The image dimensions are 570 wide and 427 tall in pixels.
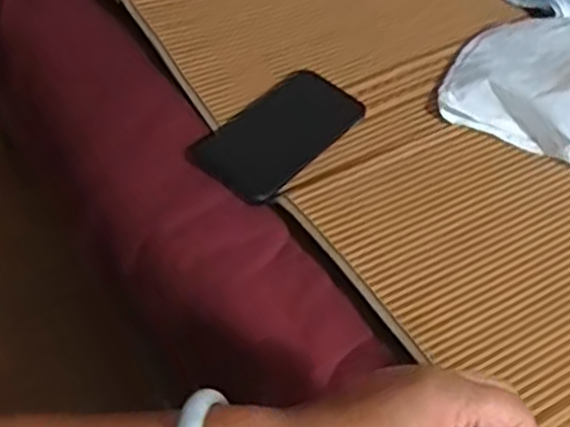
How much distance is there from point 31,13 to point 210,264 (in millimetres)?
426

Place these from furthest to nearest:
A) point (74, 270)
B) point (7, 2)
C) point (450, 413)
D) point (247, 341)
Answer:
1. point (74, 270)
2. point (7, 2)
3. point (247, 341)
4. point (450, 413)

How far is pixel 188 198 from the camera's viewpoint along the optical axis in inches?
25.30

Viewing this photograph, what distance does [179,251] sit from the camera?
61.9cm

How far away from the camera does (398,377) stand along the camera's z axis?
38.2cm

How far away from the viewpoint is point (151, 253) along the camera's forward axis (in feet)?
2.055

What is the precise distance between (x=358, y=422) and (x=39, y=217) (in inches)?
36.42

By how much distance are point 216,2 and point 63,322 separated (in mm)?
566

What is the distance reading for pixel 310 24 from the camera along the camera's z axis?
0.791 meters

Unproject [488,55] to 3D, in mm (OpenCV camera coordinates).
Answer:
(205, -159, 757)

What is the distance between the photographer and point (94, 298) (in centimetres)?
112.2

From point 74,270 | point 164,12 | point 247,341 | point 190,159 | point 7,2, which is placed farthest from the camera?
point 74,270

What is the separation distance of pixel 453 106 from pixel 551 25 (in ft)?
0.484

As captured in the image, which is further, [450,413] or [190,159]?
[190,159]

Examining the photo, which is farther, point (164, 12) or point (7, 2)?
point (7, 2)

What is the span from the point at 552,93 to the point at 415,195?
0.158 metres

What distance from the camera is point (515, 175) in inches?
27.61

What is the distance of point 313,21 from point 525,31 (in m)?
0.218

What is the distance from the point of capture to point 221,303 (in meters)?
0.599

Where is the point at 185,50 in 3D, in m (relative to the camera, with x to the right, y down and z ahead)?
(-0.099, -0.163, 0.751)

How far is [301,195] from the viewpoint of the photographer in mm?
647

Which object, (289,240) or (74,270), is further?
(74,270)

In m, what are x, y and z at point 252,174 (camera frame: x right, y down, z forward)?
(-0.028, -0.034, 0.653)
